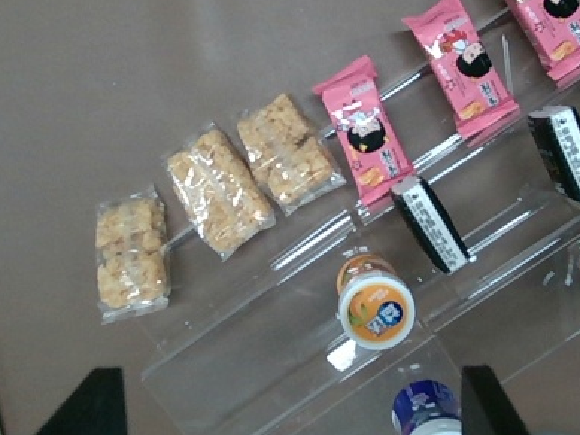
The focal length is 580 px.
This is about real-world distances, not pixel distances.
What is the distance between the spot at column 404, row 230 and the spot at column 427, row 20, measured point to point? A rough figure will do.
20 centimeters.
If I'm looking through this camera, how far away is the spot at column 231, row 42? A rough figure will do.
56 centimeters.
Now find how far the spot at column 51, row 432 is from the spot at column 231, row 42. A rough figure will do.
49 centimeters.
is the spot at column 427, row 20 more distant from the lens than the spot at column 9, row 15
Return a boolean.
False
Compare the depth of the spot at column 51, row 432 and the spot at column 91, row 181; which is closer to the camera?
The spot at column 51, row 432.
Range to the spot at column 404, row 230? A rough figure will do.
57 centimeters.
